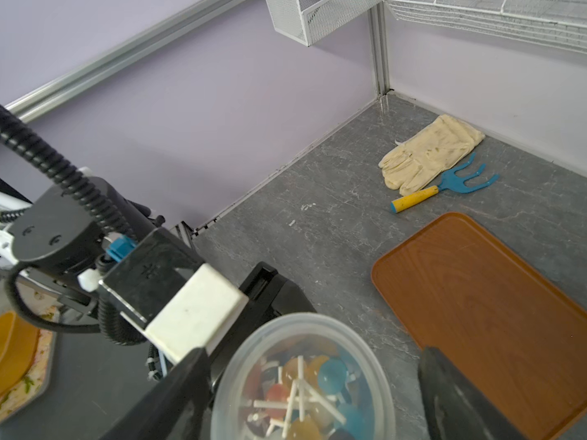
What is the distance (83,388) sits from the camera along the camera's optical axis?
60.5 cm

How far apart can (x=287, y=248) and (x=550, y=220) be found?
0.500m

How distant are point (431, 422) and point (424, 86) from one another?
0.823 m

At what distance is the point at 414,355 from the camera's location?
1.410 feet

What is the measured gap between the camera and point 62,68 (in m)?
0.507

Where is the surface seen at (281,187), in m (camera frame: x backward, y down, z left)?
(-0.750, -0.084, 0.029)

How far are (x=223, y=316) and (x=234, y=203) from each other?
2.384ft

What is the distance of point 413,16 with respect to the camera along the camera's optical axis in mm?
508

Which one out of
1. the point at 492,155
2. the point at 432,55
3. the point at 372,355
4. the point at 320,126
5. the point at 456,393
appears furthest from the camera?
the point at 320,126

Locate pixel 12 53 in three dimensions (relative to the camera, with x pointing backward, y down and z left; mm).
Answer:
(-472, -253, 454)

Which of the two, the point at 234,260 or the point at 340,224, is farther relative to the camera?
the point at 234,260

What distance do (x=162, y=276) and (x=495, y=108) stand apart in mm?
731

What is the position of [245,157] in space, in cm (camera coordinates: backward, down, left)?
(-76.3, -16.0, 12.7)

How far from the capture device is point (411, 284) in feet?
1.600

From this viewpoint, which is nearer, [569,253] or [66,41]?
[569,253]

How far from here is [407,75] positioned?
75.8 cm

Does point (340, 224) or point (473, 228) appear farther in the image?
point (340, 224)

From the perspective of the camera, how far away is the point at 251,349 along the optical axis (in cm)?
10.6

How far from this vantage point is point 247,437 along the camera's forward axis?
0.329 ft

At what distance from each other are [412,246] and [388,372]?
215mm

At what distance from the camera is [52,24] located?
0.473 meters

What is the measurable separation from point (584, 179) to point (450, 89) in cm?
33.2

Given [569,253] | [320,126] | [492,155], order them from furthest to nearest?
[320,126] → [492,155] → [569,253]
